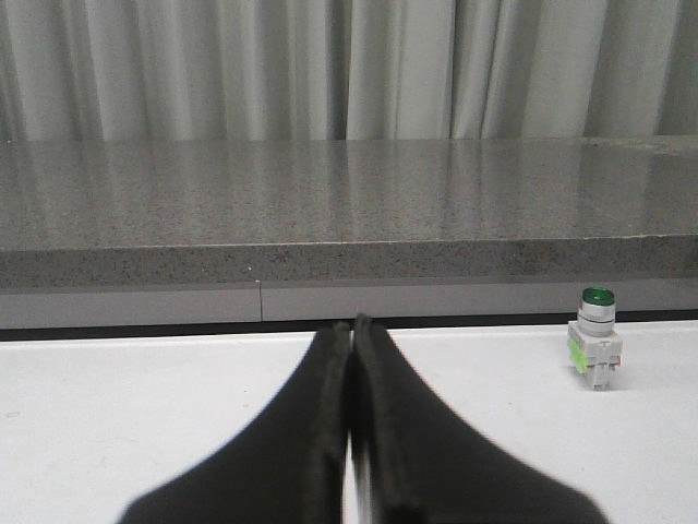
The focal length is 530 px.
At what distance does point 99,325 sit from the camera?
0.546 metres

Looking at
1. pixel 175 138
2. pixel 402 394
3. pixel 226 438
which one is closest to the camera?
pixel 402 394

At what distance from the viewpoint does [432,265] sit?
1.709 feet

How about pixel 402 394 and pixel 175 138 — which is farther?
pixel 175 138

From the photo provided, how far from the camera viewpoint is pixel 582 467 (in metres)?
0.366

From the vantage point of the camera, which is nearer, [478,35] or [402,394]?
[402,394]

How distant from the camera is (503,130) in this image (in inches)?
45.08

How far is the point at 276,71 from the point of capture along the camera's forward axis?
3.552ft

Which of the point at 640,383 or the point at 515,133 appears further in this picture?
the point at 515,133

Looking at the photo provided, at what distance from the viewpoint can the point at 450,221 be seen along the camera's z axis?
1.875 feet

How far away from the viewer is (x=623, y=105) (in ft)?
3.876

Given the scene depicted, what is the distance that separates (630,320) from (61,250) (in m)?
0.572

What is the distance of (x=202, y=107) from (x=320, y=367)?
1.083 meters

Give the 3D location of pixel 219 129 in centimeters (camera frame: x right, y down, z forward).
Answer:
(-27.7, -23.0, 114.0)

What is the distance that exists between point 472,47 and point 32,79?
2.825ft

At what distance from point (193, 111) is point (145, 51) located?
0.145 m

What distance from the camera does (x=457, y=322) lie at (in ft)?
1.865

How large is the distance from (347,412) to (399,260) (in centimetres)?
42.4

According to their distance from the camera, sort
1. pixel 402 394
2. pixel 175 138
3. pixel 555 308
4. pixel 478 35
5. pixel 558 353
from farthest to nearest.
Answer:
pixel 175 138 → pixel 478 35 → pixel 555 308 → pixel 558 353 → pixel 402 394

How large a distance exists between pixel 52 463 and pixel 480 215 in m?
0.447

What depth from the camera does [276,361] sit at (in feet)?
1.619

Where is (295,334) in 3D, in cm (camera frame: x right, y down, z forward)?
(-5.5, 9.8, 54.0)

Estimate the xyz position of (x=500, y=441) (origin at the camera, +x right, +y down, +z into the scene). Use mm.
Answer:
(109, 148, 392)
